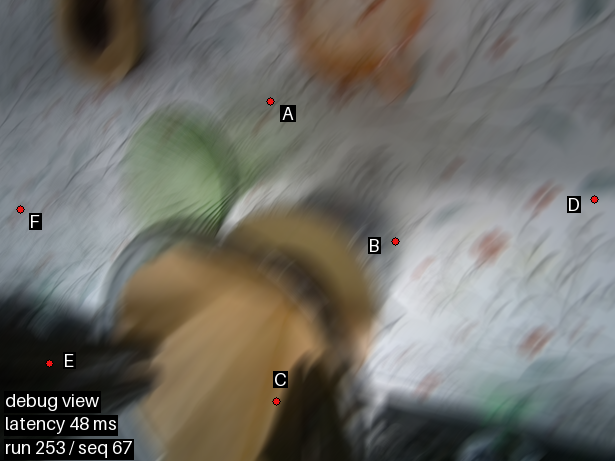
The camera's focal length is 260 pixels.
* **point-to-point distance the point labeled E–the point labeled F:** 46 cm
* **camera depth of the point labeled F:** 39 cm
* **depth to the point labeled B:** 22 cm
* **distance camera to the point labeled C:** 12 cm
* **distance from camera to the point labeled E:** 9 cm
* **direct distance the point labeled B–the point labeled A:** 16 cm
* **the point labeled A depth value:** 23 cm
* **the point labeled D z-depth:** 17 cm
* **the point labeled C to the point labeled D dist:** 23 cm
